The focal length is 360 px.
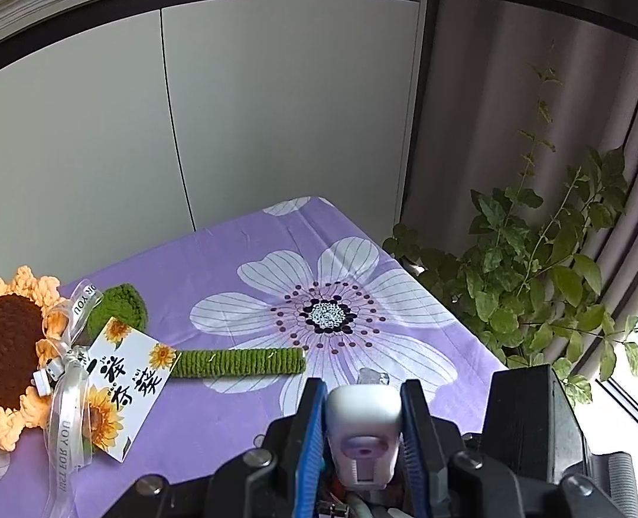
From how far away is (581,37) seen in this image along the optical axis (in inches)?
16.33

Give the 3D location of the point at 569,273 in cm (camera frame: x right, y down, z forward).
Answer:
(42.8, 1.6, 51.8)

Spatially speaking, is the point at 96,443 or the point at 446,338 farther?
the point at 446,338

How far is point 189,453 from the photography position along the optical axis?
0.24 m

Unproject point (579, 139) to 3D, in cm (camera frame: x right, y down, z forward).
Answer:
(46.4, -23.8, 51.6)

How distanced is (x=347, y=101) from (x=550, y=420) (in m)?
0.71

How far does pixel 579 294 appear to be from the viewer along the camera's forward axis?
507 millimetres

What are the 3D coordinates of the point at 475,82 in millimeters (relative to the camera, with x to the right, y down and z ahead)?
(323, -393, 670)

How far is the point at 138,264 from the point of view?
1.385 ft

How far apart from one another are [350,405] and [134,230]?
2.091 ft

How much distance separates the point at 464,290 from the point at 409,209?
487 millimetres

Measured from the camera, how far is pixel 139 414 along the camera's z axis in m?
0.25

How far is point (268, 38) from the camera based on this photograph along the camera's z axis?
1.794 ft

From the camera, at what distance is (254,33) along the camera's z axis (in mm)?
529

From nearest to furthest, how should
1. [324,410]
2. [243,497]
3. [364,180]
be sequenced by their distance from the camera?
[243,497], [324,410], [364,180]

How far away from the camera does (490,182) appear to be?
73.1cm

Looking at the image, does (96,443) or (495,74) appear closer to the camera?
(96,443)

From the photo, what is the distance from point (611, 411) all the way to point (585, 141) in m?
0.81

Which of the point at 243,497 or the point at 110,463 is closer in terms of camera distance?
the point at 243,497

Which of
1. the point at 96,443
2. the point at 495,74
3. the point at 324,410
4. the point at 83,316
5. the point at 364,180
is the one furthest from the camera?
the point at 364,180

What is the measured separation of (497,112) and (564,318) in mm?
441

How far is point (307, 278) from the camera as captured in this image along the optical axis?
1.297ft

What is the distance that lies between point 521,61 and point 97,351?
2.617 ft
